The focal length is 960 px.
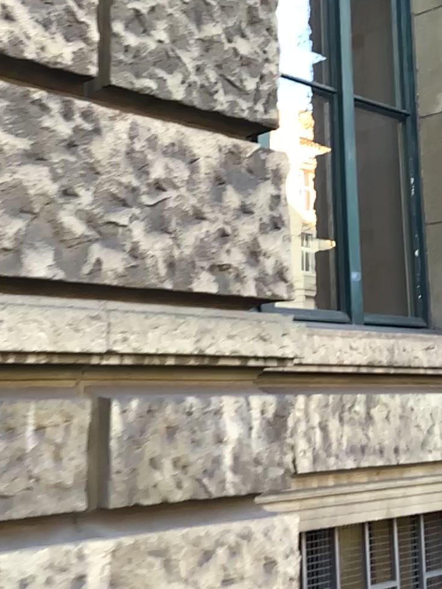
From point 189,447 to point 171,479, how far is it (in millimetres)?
92

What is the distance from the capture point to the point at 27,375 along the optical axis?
87.4 inches

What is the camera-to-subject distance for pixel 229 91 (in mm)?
2664

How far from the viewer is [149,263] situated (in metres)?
2.40

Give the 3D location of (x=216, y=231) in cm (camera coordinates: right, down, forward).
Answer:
(-1, -17, 258)

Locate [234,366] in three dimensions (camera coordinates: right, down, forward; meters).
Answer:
(0.04, 0.20, 2.74)

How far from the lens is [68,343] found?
2190 millimetres

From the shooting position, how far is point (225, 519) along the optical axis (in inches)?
102

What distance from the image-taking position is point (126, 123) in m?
2.40

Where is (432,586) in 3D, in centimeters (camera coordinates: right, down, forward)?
(84, 115, 398)

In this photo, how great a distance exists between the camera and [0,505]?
207 centimetres

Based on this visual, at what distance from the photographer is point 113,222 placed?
2.33m

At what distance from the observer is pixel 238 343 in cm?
260
